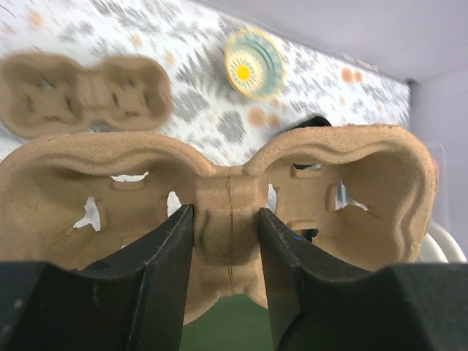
[request] Test: the bowl width greater than 6 centimeters?
[reply] yes
[request] How far does the bowl lie from the point of view of this shot (cm)?
[reply] Roughly 55.3 centimeters.
[request] Let me know the depth of the tan pulp cup carrier at pixel (49, 177). (Unit: cm)
[reply] Around 13.7 centimeters.
